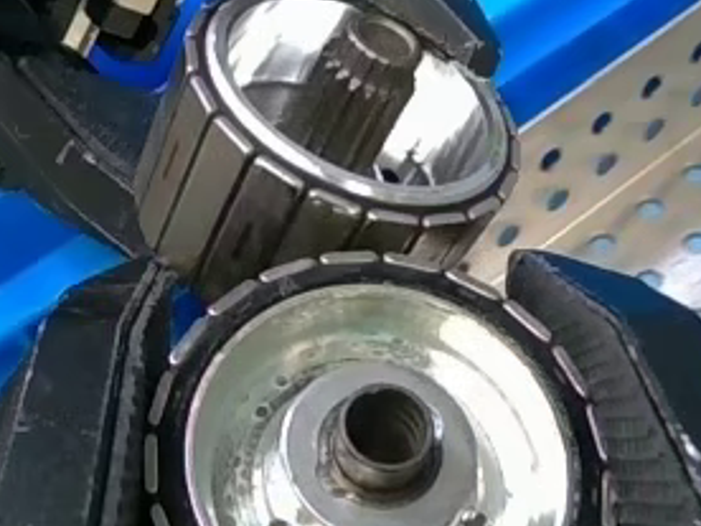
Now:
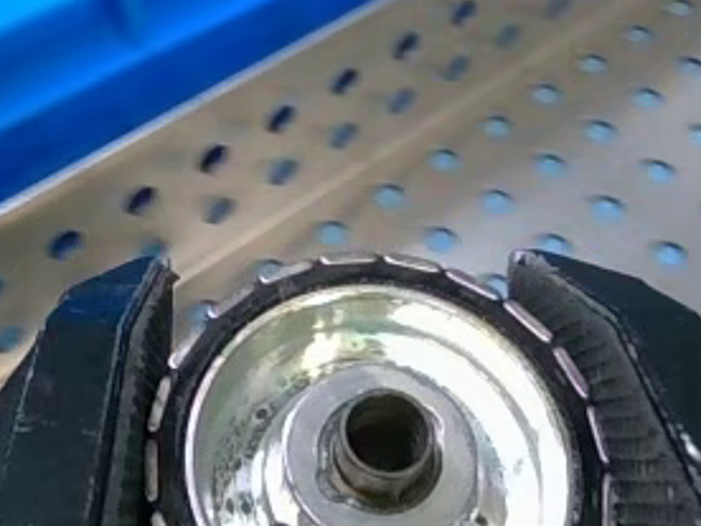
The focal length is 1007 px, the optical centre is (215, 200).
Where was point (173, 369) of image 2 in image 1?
on the gripper
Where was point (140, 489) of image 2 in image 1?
on the gripper
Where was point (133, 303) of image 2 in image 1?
on the gripper
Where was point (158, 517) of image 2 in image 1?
on the gripper
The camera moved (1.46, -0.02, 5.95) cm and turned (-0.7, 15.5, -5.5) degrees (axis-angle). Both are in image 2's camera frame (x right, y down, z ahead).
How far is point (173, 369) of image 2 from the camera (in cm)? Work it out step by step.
In image 1: it moves with the camera, so can't triangulate
Depth ≈ 8.0 cm
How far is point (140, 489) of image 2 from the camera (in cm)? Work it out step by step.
In image 1: it moves with the camera, so can't triangulate
Depth ≈ 7.4 cm
